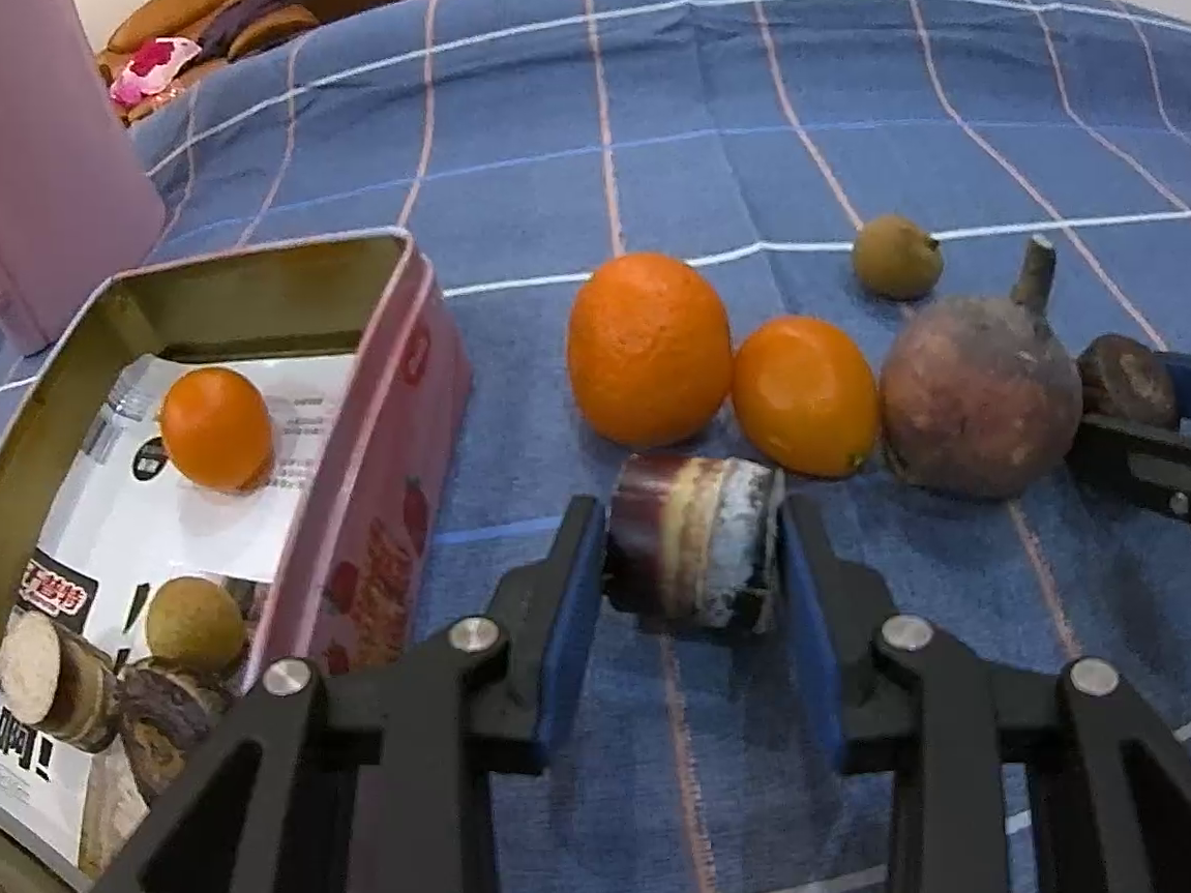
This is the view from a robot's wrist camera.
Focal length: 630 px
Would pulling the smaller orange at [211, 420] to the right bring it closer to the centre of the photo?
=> Yes.
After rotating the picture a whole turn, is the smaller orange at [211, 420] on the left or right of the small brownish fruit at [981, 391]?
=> Left.
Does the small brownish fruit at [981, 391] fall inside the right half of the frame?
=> Yes.
